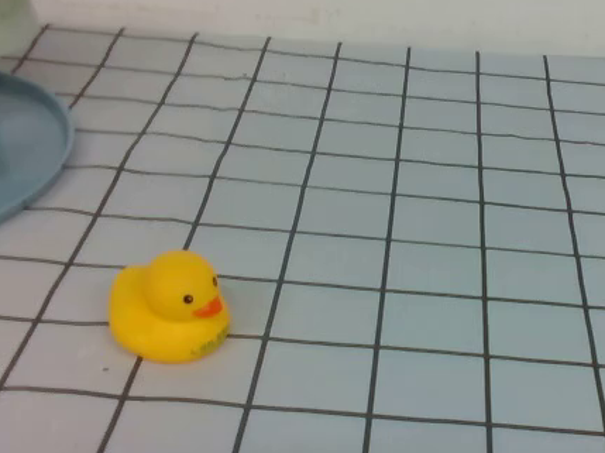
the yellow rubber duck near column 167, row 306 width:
39 millimetres
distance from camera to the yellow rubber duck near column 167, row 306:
282 millimetres
